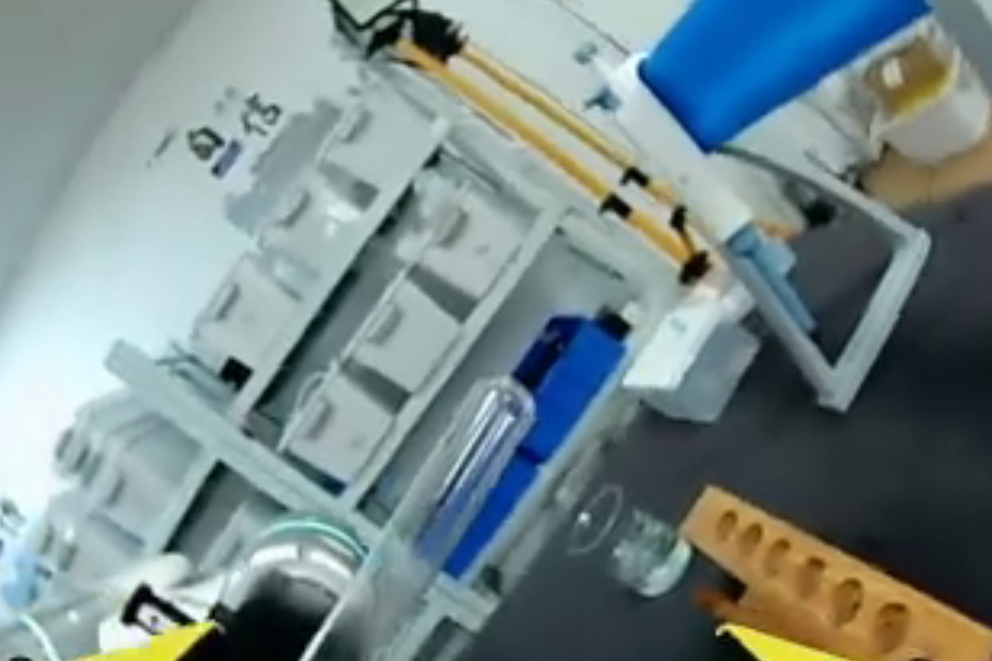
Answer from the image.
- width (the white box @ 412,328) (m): 0.21
